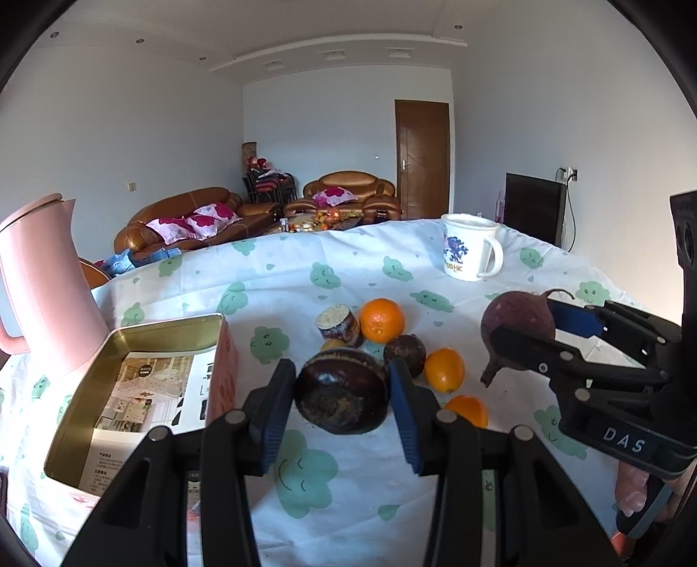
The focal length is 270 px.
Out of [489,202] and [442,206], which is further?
[442,206]

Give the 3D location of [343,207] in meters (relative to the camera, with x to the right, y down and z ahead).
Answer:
(0.028, -1.113, 3.146)

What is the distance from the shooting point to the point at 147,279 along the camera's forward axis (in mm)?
348

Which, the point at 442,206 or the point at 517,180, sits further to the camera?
the point at 442,206

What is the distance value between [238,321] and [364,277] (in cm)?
20.7

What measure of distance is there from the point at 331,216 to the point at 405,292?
187.5 centimetres

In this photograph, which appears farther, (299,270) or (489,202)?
(489,202)

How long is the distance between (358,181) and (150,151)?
2.824 metres

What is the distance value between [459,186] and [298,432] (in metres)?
4.236

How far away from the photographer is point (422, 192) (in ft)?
12.913

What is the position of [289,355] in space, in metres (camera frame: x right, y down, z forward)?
(-0.052, 0.057, 0.263)

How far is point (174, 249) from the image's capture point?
4.453 feet

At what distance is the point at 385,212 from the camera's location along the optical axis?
319.4cm

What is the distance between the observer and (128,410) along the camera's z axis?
0.580ft

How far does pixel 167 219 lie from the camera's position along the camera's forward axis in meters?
2.002

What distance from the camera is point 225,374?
7.87 inches

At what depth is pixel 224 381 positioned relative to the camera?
192 millimetres

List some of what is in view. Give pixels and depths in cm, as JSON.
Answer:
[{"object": "dark brown round fruit", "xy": [342, 397], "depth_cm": 10.2}]
